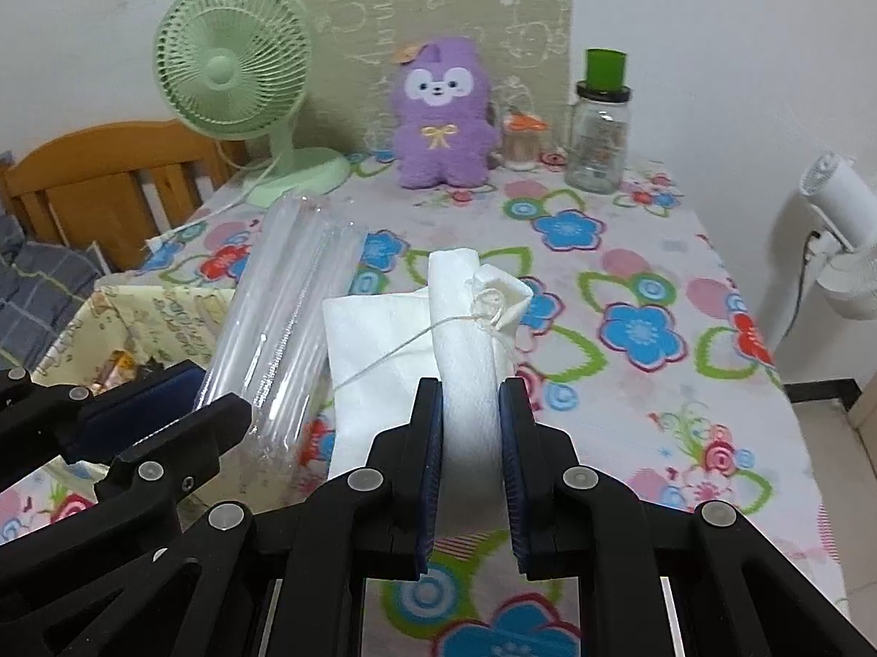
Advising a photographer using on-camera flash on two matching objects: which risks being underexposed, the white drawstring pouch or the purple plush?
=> the purple plush
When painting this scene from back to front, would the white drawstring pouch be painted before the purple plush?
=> no
